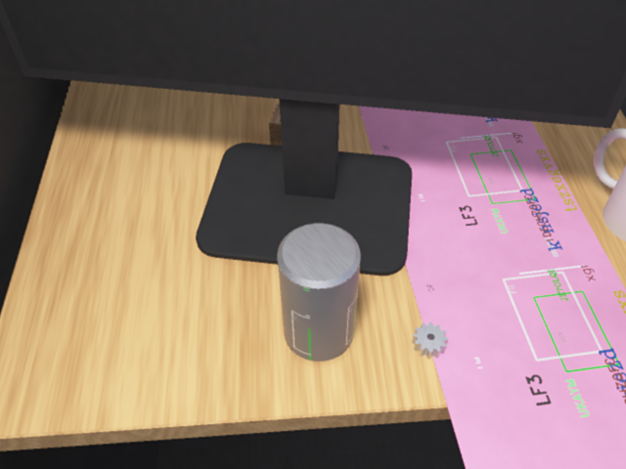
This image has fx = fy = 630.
Of the two, pixel [286, 154] and the can seen at [319, 290], which one is farther back?

Pixel [286, 154].

Of the two, the monitor seen at [332, 68] and pixel [267, 103], which one is farther back?

Pixel [267, 103].

Of the two, pixel [564, 31] and the gear seen at [429, 340], which one is farther back?

The gear seen at [429, 340].

